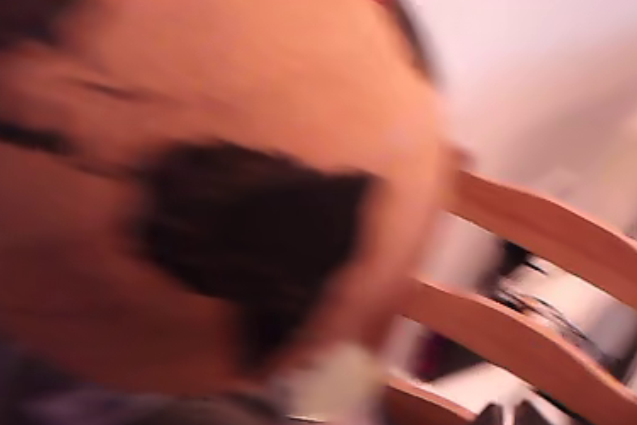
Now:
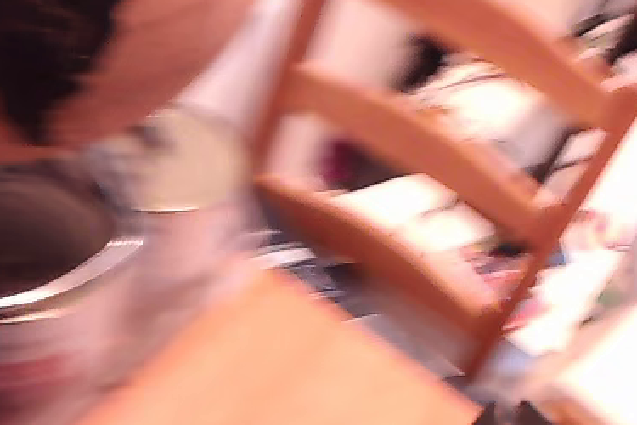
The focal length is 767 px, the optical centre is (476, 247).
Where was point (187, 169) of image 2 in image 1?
[328, 382]
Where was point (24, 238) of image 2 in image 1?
out of view
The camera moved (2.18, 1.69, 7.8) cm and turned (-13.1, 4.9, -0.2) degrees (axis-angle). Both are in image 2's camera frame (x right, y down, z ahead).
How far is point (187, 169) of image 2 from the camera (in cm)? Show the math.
Match in image 1: (328, 382)
Lens distortion: small
Without the rotation = (328, 382) rotated by (13.1, -4.9, 0.2) degrees = (261, 205)
Parallax in x = 261 − 187 = 74 px
Pixels from centre = 261 − 476 = -215 px
Depth = (focal length × move right − pixels from centre × move ahead) / parallax = (767 × 2.18 − (-215) × 7.8) / 74 = (1672.06 − (-1677)) / 74 = 3349.06 / 74 = 45.3 cm
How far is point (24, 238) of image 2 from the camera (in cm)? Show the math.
Match in image 1: out of view, so can't triangulate
Depth by eye ≈ 37.2 cm
